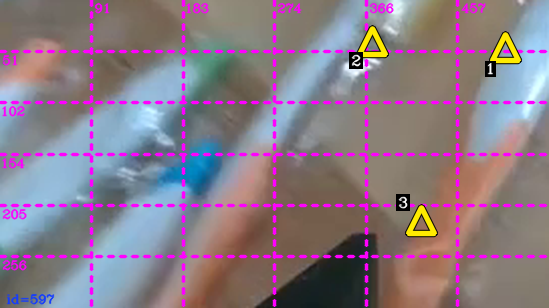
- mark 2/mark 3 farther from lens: mark 2
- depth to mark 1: 0.137 m
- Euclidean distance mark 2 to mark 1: 0.030 m
